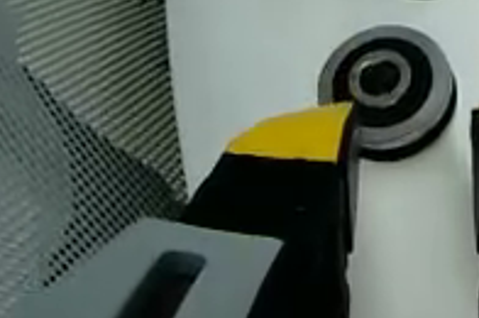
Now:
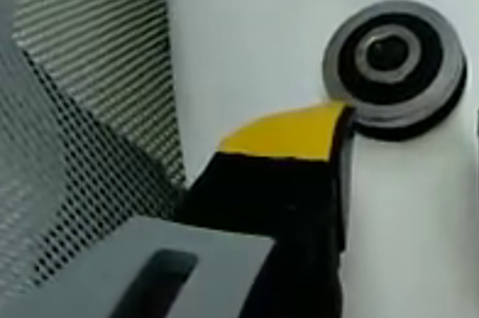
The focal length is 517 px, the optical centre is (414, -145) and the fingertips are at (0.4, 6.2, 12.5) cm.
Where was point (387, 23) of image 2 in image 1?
[379, 48]
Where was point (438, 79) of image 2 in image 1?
[429, 102]
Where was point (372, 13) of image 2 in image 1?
[365, 38]
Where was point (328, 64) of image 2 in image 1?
[323, 87]
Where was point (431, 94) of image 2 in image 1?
[422, 116]
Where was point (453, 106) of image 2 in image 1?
[444, 127]
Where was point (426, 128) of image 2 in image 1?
[419, 148]
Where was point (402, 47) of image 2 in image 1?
[393, 72]
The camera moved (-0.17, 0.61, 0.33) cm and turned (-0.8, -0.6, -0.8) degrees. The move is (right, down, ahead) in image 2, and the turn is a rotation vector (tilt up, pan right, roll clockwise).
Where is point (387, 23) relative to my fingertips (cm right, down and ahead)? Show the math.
Same point in image 1: (379, 48)
Lens distortion: too large to triangulate
Depth by eye ≈ 15.3 cm
Right of the camera ≈ -0.8 cm
Down from the camera ≈ 5.2 cm
From the fingertips = (right, down, depth) − fingertips = (-0.8, 5.2, 15.3) − (0.4, 6.2, 12.5) = (-1.2, -1.0, 2.8) cm
Would closing now pinch that exact spot? no
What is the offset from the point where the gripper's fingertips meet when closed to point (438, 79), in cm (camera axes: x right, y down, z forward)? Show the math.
Same point in image 1: (429, 102)
Lens distortion: too large to triangulate
Depth by eye ≈ 13.5 cm
Right of the camera ≈ 0.7 cm
Down from the camera ≈ 6.3 cm
From the fingertips = (right, down, depth) − fingertips = (0.7, 6.3, 13.5) − (0.4, 6.2, 12.5) = (0.3, 0.1, 1.0) cm
Would closing now pinch that exact spot? maybe
